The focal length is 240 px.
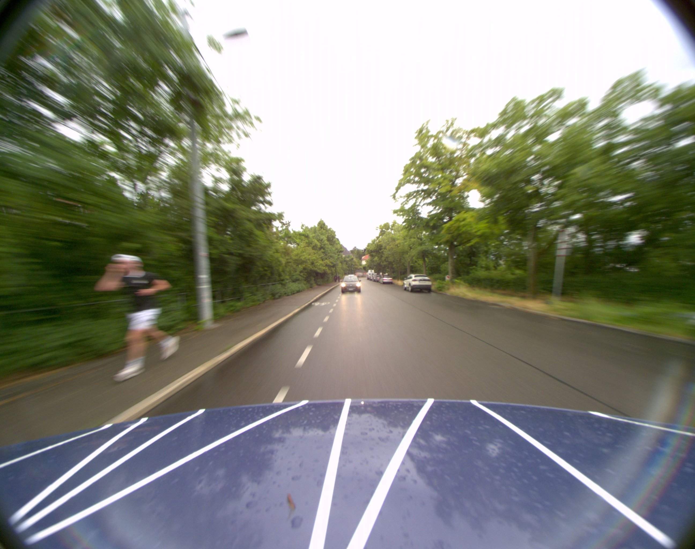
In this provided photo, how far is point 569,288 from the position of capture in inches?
492

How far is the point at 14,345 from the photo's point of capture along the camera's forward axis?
3.76 m

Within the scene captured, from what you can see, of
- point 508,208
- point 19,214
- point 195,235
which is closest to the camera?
point 19,214

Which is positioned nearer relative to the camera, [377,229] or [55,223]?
[55,223]

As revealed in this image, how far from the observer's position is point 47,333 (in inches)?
167

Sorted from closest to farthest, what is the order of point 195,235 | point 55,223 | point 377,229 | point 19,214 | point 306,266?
point 19,214 → point 55,223 → point 195,235 → point 306,266 → point 377,229

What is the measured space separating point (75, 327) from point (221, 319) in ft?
14.6

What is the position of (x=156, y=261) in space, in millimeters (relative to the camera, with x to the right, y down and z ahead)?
(-4677, -386, 5937)

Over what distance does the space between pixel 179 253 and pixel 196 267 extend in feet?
2.46

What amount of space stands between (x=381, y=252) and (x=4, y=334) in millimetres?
49050

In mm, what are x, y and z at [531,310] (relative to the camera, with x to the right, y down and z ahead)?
(6995, 1278, 9371)

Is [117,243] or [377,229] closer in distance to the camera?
[117,243]

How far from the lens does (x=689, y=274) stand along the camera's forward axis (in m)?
8.87

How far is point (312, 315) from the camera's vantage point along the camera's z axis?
1036 centimetres

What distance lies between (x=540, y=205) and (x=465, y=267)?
16114 millimetres

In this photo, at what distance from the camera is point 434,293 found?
20.3 m

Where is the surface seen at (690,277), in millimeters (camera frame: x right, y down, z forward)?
(12435, -6, 8894)

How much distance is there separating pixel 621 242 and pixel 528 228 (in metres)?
3.35

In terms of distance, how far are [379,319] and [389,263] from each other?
41.2m

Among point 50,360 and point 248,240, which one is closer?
point 50,360

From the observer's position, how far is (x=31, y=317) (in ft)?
13.6

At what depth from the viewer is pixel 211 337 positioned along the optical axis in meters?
6.94

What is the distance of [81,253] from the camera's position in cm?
423
